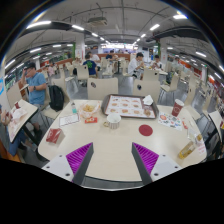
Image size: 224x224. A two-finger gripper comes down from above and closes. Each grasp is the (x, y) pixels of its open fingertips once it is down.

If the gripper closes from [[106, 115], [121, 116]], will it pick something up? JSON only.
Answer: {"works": false, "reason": "slips"}

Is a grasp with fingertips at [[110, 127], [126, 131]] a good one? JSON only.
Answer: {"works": false, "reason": "finger_hits_object"}

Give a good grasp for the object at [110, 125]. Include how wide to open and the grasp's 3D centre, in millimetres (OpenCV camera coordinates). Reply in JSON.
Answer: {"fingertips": [[106, 122], [121, 122]], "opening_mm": 90, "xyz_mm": [8, 65, 512]}

